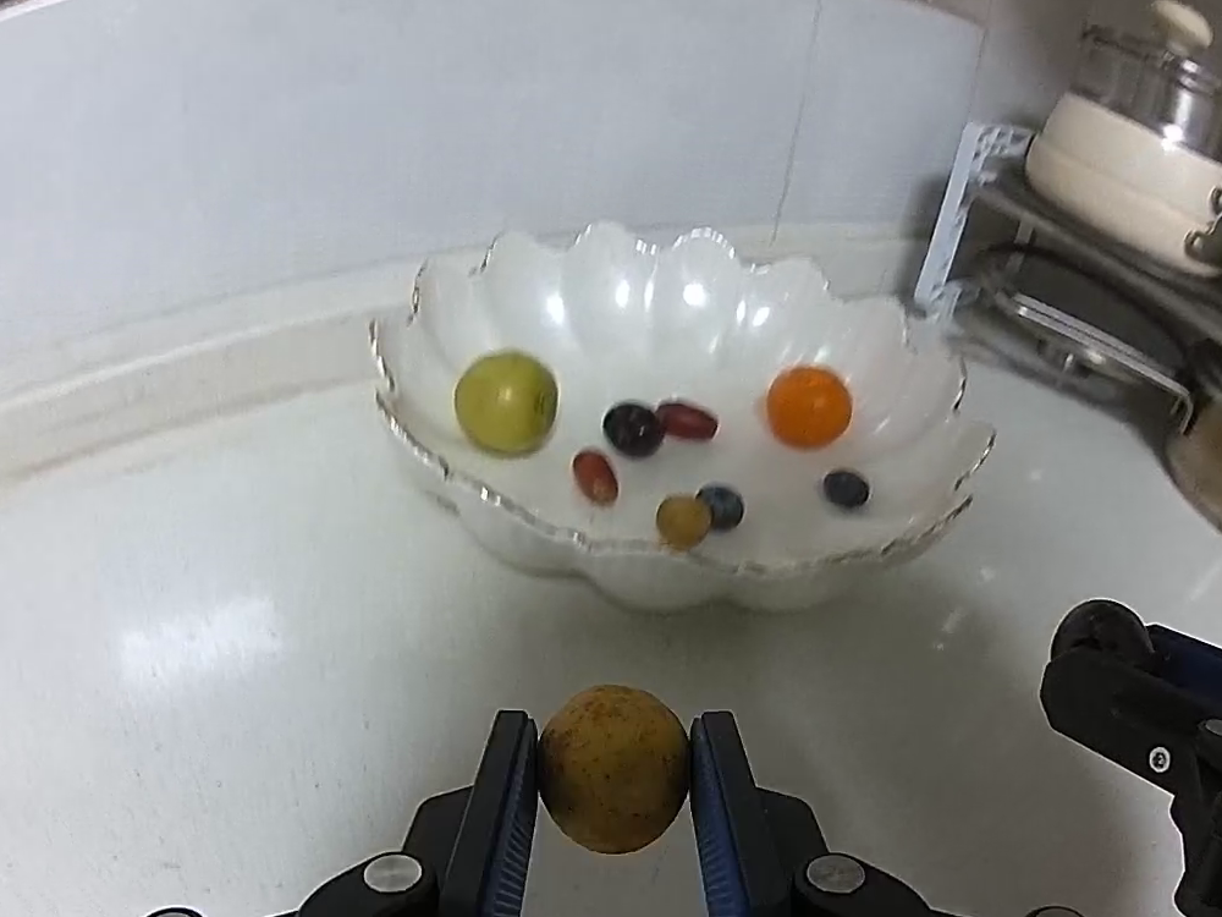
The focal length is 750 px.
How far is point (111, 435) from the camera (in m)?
0.348
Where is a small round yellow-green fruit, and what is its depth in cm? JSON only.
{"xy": [610, 746], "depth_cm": 11.3}
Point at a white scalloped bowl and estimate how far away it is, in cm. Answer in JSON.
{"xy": [631, 320], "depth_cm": 43.0}
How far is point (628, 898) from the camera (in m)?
0.218
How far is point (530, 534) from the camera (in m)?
0.253
